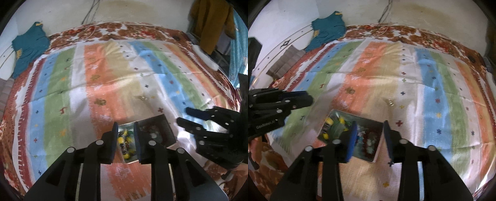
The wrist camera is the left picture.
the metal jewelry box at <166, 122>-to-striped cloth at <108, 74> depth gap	15 centimeters.
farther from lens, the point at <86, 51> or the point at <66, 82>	The point at <86, 51>.
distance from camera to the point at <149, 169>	20 centimeters.
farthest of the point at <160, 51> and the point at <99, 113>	The point at <160, 51>.
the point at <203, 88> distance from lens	44 centimeters.
